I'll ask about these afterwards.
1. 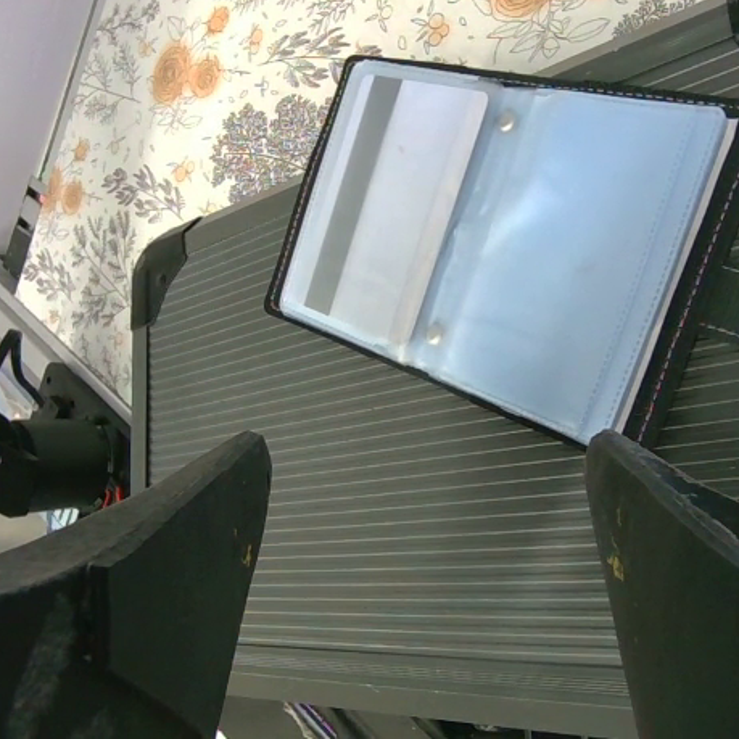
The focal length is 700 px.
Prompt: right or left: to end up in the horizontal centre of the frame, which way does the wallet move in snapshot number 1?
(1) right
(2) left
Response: 2

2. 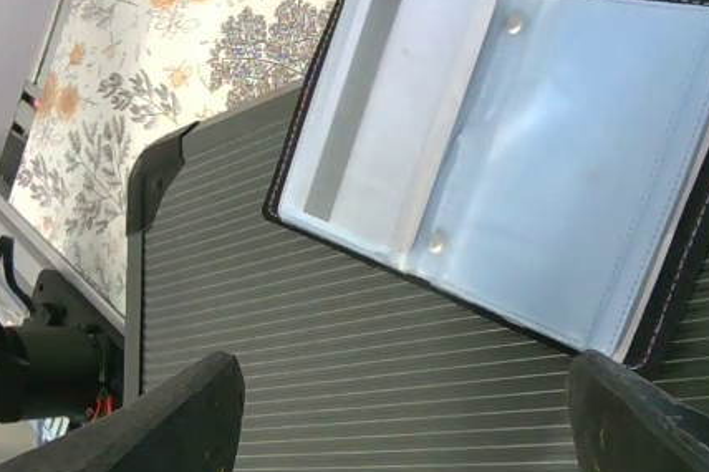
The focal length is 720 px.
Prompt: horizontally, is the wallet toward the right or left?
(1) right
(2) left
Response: 1

